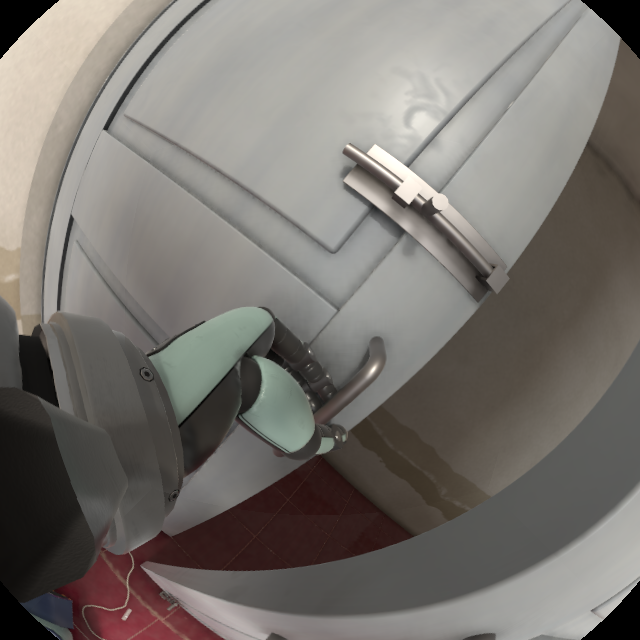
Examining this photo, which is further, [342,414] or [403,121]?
[342,414]

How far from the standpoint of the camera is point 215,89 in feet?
0.503

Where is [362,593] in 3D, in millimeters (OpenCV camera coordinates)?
(14, 90, 45)

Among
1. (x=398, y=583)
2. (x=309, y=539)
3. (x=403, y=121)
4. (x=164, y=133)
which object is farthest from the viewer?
(x=309, y=539)

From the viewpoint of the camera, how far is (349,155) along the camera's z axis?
14.3 centimetres

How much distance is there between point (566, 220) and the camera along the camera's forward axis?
737mm

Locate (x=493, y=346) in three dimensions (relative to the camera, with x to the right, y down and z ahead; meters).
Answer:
(0.822, 0.126, 0.977)

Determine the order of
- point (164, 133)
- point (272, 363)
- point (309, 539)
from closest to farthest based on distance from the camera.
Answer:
point (272, 363)
point (164, 133)
point (309, 539)

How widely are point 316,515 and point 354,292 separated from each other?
1.314 m

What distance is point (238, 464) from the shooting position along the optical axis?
0.274 m

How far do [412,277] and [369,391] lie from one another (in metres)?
0.103

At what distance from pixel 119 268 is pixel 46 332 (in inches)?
10.78

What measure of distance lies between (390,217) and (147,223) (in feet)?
0.770

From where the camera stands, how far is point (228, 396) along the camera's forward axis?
0.070 metres

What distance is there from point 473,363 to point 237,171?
47.79 inches

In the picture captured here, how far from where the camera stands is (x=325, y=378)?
0.578 feet

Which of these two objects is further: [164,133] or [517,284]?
[517,284]

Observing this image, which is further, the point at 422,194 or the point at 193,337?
the point at 422,194

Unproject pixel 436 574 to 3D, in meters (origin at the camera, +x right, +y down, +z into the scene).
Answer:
(0.032, 0.070, 0.037)

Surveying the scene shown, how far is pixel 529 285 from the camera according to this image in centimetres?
87.7

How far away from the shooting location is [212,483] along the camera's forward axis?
306 mm

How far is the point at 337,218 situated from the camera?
0.177 m

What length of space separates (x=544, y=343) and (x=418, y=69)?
1.288 meters
